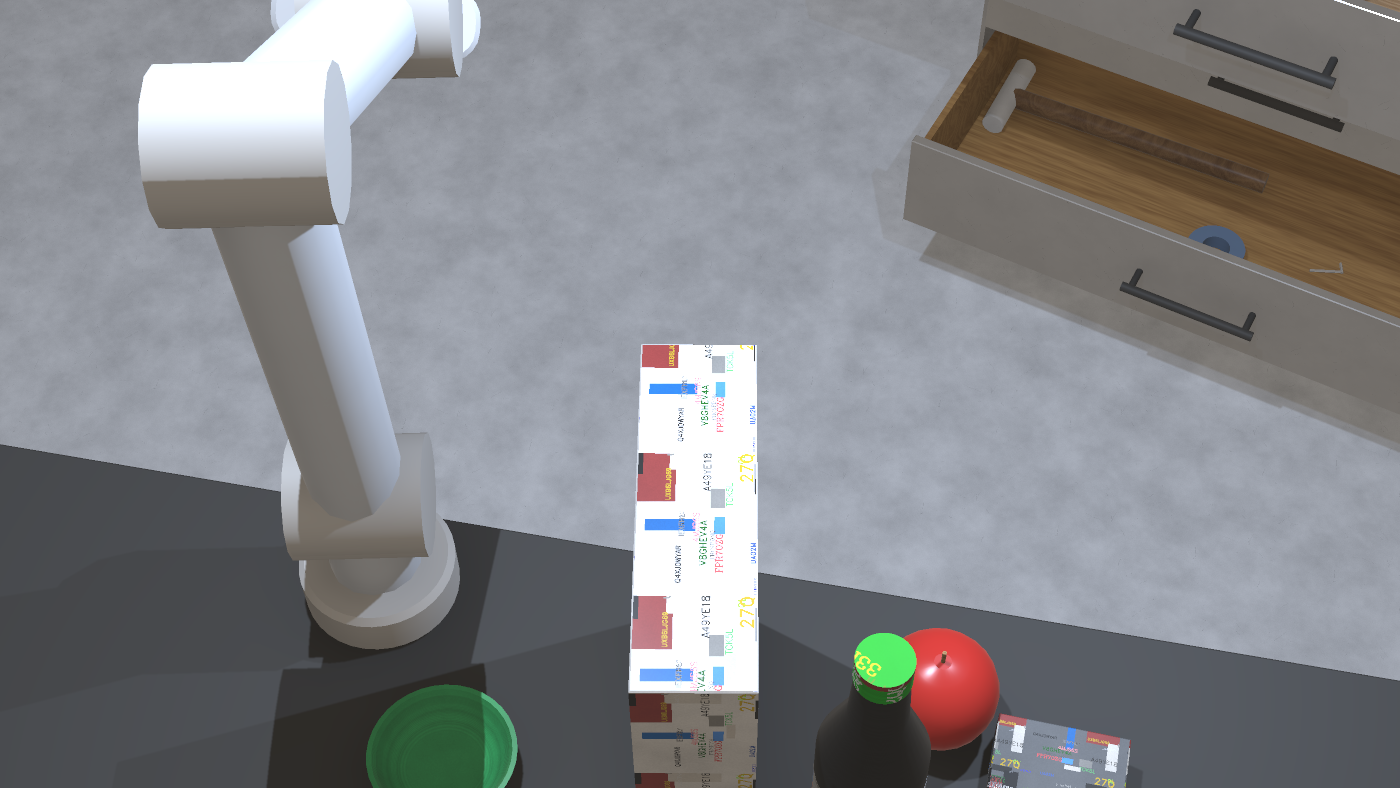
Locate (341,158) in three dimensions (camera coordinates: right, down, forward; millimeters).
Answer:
(-161, -106, 905)

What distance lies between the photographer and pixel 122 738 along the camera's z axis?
3.947 feet

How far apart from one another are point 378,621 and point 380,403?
184 millimetres

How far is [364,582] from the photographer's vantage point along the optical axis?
47.62 inches

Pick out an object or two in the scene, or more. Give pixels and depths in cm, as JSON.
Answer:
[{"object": "box", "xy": [695, 569], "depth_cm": 94.8}]

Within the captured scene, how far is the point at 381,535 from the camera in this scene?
45.49 inches

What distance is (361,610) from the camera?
3.984 ft

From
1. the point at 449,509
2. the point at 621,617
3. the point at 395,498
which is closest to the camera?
the point at 395,498

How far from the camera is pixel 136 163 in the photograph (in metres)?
2.64

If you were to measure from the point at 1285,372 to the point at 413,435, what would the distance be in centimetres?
152.7

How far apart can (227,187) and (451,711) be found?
438 mm

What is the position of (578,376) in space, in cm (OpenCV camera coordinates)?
(-14.7, -2.1, 242.9)

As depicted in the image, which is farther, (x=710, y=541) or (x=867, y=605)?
(x=867, y=605)

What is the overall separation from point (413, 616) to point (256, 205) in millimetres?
405

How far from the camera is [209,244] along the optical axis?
2.56m

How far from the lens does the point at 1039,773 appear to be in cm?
115.3

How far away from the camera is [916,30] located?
2.78m

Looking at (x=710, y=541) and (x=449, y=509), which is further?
(x=449, y=509)
